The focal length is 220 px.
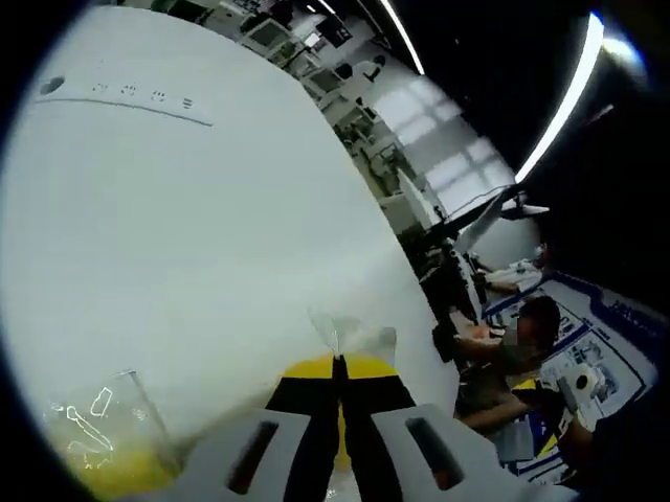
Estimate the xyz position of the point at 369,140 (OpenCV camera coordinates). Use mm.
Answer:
(574, -2138, 3884)

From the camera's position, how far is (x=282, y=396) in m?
0.067

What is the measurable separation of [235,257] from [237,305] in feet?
0.130

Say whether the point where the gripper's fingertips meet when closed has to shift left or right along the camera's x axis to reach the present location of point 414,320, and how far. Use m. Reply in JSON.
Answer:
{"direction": "right", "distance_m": 0.141}

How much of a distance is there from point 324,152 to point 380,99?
5.088 m

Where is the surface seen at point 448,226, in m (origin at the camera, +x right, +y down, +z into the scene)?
(0.363, -0.082, 0.670)

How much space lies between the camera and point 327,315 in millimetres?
213

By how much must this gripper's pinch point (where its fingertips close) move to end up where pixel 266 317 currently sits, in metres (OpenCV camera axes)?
(-0.054, 0.001, 0.035)

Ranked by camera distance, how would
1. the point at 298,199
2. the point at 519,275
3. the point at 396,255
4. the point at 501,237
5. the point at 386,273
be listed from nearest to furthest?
the point at 298,199 < the point at 386,273 < the point at 396,255 < the point at 519,275 < the point at 501,237

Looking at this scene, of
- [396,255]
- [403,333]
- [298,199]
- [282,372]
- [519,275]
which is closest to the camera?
[282,372]

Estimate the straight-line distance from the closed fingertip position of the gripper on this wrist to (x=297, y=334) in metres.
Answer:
0.062

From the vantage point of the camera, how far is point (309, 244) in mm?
249

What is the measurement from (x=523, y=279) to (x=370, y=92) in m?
5.036

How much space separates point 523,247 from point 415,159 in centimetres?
284.1

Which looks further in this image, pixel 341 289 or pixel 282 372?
pixel 341 289

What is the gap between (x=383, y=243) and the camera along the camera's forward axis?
1.466ft

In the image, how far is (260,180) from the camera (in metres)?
0.230

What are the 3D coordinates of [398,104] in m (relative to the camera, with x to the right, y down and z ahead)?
(1.325, -3.307, 4.053)

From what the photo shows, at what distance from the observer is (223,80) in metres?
0.263

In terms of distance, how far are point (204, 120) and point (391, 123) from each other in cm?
495.9

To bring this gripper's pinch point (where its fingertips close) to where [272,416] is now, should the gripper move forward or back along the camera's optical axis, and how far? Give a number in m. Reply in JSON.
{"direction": "back", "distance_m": 0.072}

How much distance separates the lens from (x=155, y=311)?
0.093m

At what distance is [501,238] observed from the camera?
3.366 meters

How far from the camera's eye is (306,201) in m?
0.290

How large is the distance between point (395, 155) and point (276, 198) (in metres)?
4.504

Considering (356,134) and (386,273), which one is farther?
(356,134)

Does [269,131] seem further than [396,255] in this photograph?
No
